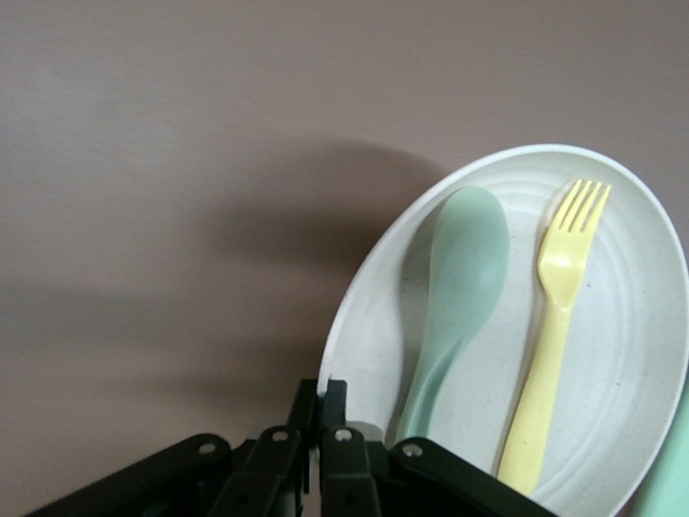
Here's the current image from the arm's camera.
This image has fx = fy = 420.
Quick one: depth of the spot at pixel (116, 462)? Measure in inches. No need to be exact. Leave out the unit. 9
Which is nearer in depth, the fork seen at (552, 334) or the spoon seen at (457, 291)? spoon
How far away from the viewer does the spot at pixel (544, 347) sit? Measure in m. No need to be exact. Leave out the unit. 0.20
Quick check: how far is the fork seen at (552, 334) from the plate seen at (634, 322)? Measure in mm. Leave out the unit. 49
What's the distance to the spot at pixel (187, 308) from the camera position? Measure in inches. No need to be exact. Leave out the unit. 9
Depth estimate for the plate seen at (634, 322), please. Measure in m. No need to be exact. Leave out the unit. 0.21
